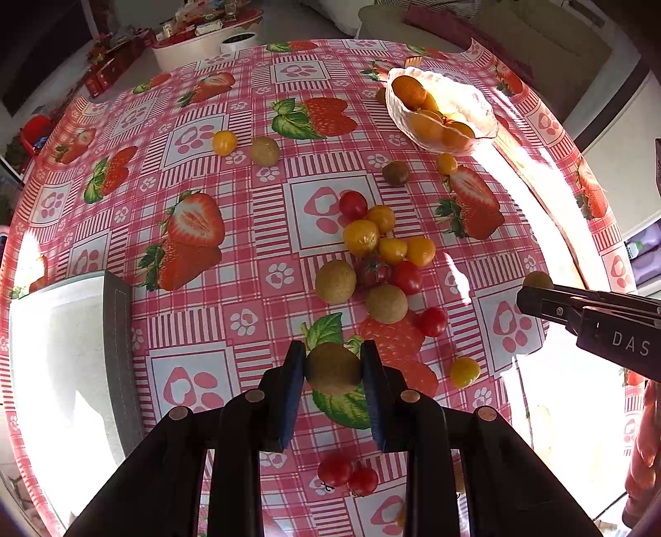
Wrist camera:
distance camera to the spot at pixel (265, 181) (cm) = 19
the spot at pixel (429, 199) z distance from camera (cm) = 20
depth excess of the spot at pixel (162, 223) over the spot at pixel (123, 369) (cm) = 5
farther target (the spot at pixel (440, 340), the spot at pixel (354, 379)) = spot at pixel (440, 340)
